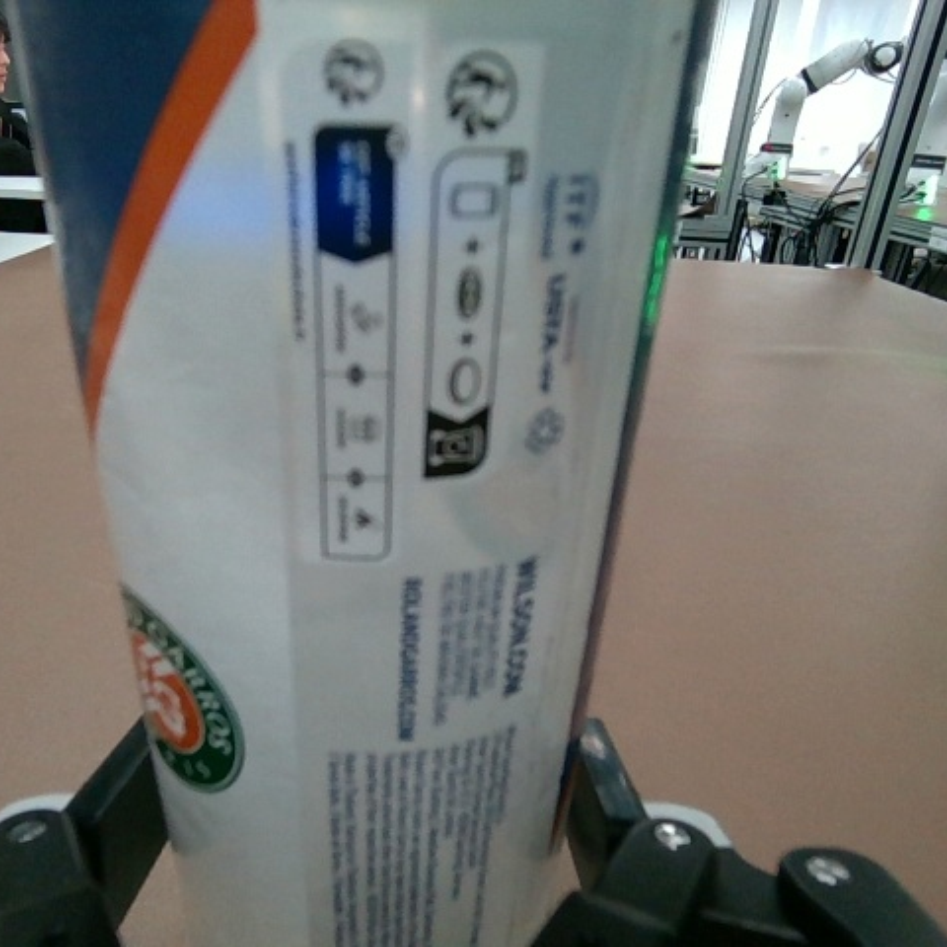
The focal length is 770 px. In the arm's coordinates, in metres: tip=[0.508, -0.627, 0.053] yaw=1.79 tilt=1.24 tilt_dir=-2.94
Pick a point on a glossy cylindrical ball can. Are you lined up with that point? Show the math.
Glossy cylindrical ball can: at (375, 454)
Where the gripper would land if lowered straight down: (370, 943)
Gap right in the picture ≈ 0.002 m
Gap up in the picture ≈ -0.058 m (as if seen from straight overhead; perspective puts the point's pixel above the landing spot)
Picture right, in the arm's axes = (cos(yaw), sin(yaw)) = (cos(1.79), sin(1.79)) = (-0.217, 0.976)
Picture up, in the arm's axes = (-sin(yaw), cos(yaw)) = (-0.976, -0.217)
Move = gap right × picture right + gap up × picture up = 0.002 × (-0.217, 0.976) + (-0.058) × (-0.976, -0.217) = (0.056, 0.015) m
Target = tip + move = (0.508, -0.627) + (0.056, 0.015) = (0.564, -0.612) m
Distance to move = √(0.056² + 0.015²) = 0.058 m
Lined up (within 0.02 m)? 0.058 ≥ 0.02, so no
